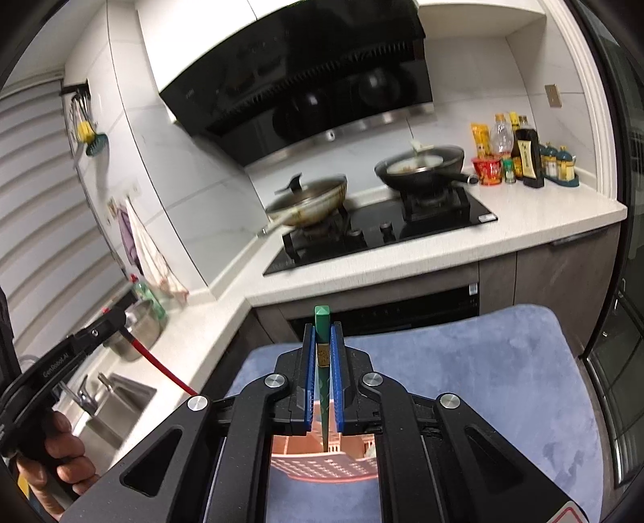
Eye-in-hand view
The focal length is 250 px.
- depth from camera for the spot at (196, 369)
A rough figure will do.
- 510 millimeters
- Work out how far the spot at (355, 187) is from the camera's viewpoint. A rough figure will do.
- 1082 millimeters
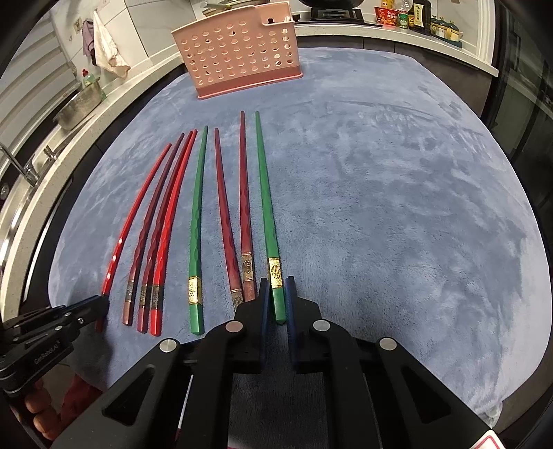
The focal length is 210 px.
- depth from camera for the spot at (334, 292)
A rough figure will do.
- 123 millimeters
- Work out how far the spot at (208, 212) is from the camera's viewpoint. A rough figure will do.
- 171 millimeters
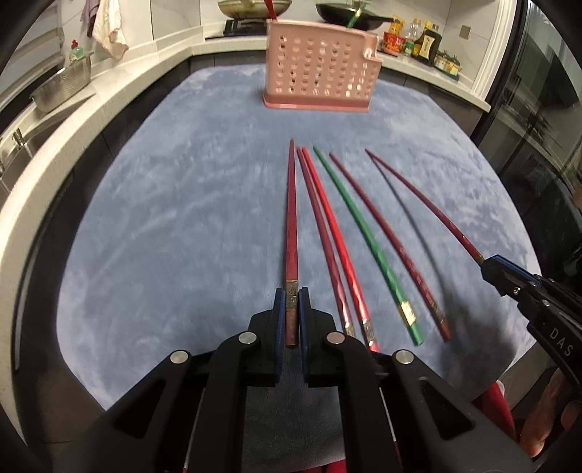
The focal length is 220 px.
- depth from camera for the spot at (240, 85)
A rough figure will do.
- 363 millimeters
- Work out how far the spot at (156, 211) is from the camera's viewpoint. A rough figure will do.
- 194 millimeters
